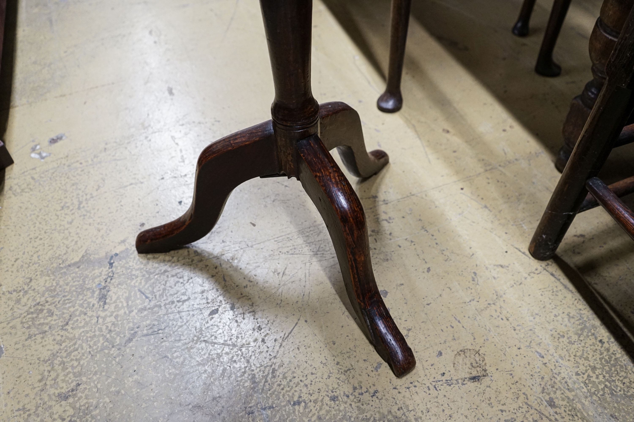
Question: Any idea how wide the wooden foot at 352,251 is?
Answer: 41 millimeters

